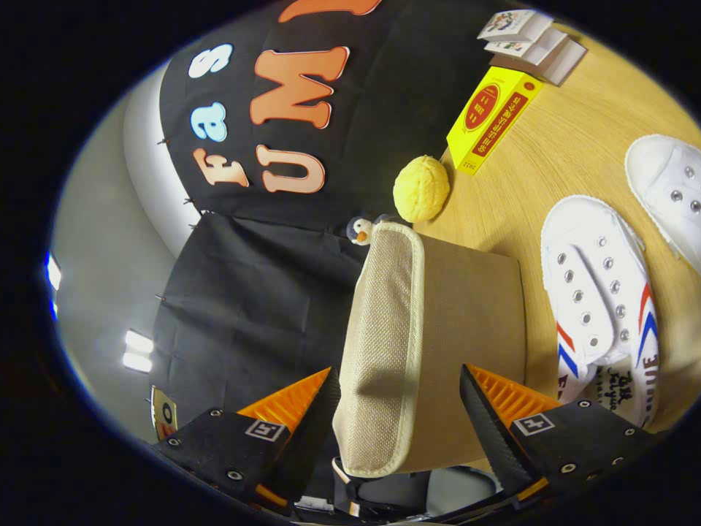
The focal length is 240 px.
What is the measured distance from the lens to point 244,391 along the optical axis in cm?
90.3

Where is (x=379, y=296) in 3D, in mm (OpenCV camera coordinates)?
(23, 31, 189)

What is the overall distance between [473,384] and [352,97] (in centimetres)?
79.5

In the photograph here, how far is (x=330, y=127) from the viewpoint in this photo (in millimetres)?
685

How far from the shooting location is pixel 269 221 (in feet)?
4.351

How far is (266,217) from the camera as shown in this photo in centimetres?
128.5

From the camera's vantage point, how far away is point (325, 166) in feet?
2.837

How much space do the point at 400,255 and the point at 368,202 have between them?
2.839 ft

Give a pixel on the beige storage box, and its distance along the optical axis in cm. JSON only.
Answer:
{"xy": [432, 329], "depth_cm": 18.0}

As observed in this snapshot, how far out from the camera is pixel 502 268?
225 millimetres

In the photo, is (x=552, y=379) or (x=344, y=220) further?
(x=344, y=220)

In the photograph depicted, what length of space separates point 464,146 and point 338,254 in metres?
0.947

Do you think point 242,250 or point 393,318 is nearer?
point 393,318

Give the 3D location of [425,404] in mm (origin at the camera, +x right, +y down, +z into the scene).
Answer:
(52, 124, 147)

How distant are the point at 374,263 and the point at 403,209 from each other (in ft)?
1.287

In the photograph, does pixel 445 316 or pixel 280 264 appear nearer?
pixel 445 316

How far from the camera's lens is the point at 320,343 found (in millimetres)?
1063

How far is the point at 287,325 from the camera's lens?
108.8cm
